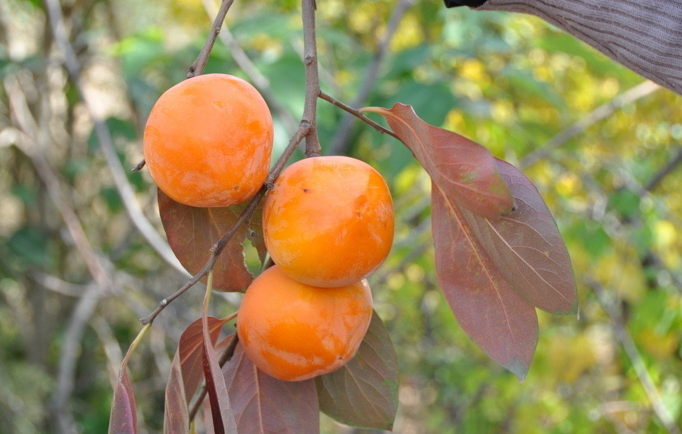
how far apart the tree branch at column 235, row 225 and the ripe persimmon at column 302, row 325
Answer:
approximately 2.4 in
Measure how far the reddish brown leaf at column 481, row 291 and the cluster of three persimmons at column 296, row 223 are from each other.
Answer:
approximately 4.3 in
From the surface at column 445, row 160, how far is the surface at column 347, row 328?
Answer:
approximately 3.7 in
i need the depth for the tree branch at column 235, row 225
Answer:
approximately 16.8 in
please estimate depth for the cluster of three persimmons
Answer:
approximately 17.0 in
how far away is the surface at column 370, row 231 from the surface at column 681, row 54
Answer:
approximately 7.0 in
